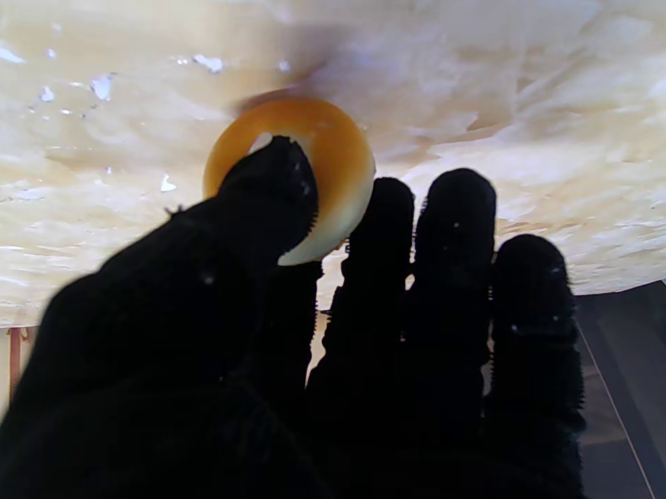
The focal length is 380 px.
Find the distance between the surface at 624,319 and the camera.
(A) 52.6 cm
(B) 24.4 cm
A
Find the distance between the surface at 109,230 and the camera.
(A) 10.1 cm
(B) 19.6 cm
B
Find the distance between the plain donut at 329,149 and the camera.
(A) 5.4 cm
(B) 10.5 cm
B
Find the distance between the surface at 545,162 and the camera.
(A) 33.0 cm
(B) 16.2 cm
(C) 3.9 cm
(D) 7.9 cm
B
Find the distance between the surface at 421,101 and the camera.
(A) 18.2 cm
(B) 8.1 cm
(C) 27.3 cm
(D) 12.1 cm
D
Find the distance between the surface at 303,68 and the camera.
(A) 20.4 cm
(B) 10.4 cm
B
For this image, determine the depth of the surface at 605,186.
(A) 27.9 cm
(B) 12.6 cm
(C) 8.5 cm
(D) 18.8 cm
D
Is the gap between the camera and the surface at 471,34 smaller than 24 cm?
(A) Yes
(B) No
A
